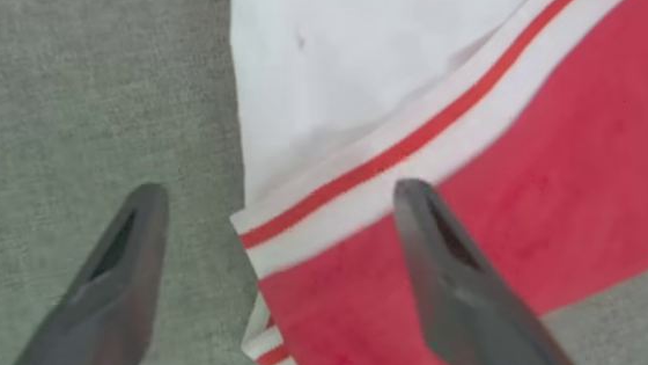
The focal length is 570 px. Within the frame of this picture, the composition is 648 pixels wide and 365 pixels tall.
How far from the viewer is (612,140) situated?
0.527ft

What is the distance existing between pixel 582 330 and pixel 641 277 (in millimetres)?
25

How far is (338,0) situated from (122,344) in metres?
0.09

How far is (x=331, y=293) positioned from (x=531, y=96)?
0.07 meters

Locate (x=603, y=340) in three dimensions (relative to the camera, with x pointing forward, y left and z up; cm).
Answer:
(18.1, -8.2, -4.6)

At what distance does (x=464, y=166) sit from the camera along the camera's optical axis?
143 millimetres

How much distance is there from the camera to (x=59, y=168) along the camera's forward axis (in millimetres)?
134

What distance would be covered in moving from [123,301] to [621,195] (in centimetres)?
13.7

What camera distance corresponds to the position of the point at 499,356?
0.07 m

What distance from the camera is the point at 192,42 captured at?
0.14 metres

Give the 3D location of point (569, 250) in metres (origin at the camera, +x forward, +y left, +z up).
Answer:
(0.159, -0.065, -0.018)

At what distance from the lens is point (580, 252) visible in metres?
0.16

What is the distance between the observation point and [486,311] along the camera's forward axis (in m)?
0.08

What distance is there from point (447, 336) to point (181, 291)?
0.08 meters

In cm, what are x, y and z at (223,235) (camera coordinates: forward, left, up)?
(14.5, 2.6, -1.3)

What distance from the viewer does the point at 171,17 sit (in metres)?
0.14

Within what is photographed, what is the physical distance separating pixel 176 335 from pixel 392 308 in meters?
0.05

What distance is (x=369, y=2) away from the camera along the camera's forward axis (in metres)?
0.14
